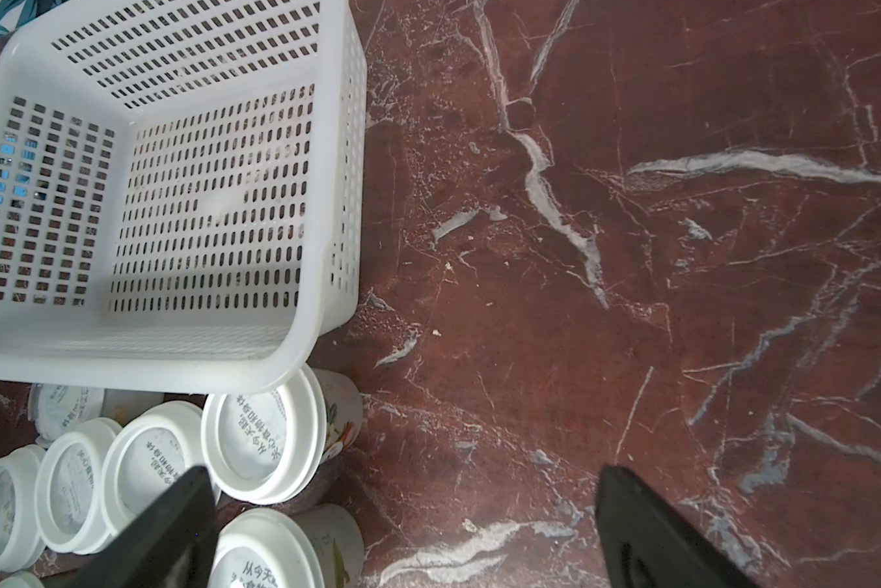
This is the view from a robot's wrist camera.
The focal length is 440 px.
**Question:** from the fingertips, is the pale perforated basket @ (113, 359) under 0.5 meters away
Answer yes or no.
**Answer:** Yes.

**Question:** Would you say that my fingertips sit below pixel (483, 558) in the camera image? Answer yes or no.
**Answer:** No.

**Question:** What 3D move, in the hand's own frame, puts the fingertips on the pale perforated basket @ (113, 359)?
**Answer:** 0.162 meters to the left, 0.076 meters down and 0.126 meters forward.

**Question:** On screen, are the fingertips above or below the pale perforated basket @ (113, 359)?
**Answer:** Below.

